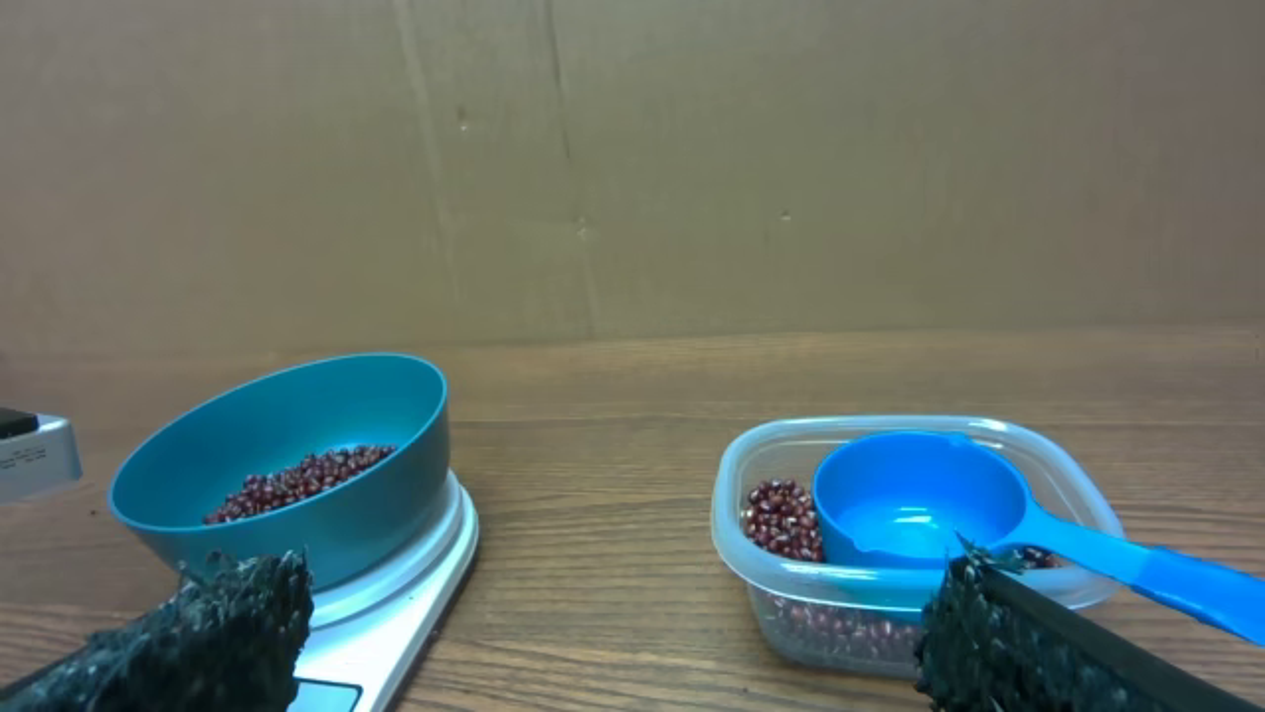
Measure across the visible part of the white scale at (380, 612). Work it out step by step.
Physical size ≈ 4.9 cm
Opposite edges: (351, 579), (436, 630)
Size in pixels = √((436 − 351)² + (630 − 579)²) = 99 px
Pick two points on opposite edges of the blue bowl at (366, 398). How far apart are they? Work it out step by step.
Physical size ≈ 16.4 cm
Opposite edges: (119, 470), (445, 470)
Size in pixels = 445 − 119 = 326 px
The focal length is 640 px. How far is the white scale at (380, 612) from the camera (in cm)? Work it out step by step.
Depth = focal length × physical size ÷ size in pixels = 640 × 4.9 ÷ 99 = 31.7 cm
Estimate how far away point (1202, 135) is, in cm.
49.2
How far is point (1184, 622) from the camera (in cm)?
28.9
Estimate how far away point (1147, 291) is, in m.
0.545
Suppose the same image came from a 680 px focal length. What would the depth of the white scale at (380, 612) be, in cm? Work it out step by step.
Depth = focal length × physical size ÷ size in pixels = 680 × 4.9 ÷ 99 = 33.7 cm
